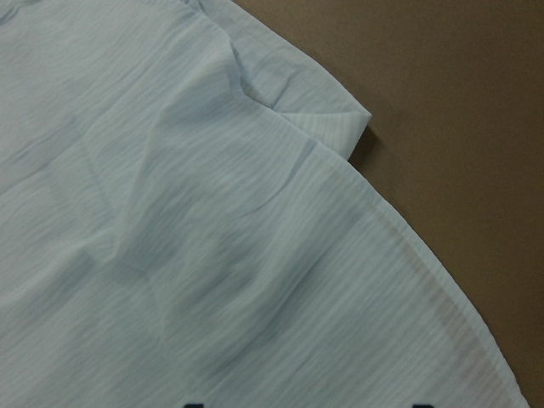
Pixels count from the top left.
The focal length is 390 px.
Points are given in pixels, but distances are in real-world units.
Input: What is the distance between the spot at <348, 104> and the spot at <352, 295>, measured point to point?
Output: Roughly 12cm
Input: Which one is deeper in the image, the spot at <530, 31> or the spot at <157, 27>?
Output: The spot at <157, 27>
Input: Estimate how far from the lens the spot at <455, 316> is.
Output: Roughly 21cm
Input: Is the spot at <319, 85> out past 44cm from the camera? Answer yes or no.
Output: No
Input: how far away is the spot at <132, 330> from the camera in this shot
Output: Roughly 26cm
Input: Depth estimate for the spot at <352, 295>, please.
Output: Roughly 23cm
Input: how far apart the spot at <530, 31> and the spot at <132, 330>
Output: Roughly 31cm
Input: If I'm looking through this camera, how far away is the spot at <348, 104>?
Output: Roughly 25cm
